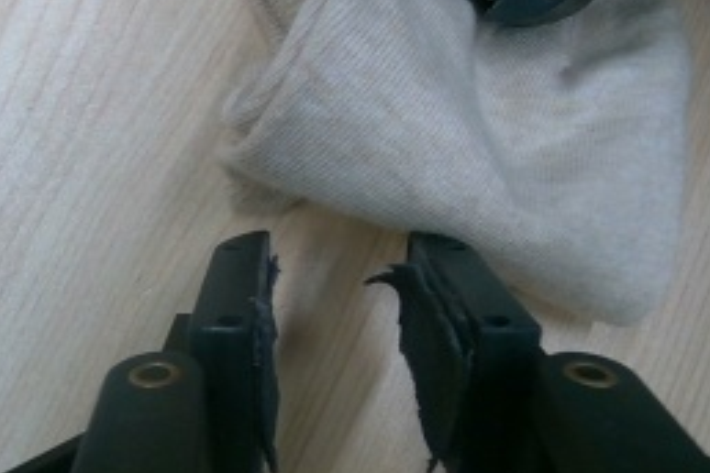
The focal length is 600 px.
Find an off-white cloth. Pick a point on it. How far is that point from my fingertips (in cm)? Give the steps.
Where the fingertips would meet: at (350, 302), depth ≈ 11.2 cm
Off-white cloth: at (477, 133), depth ≈ 9.3 cm
Ahead = object depth - fingertip depth = 9.3 - 11.2 = -1.9 cm
Right of the fingertips ≈ 1.8 cm
Down from the fingertips ≈ -2.7 cm
Straight-line distance = √(ahead² + right² + down²) = √((-1.9)² + 1.8² + (-2.7)²) = 3.8 cm
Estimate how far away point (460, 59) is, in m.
0.095
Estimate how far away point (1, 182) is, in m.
0.118
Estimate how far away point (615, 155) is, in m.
0.109
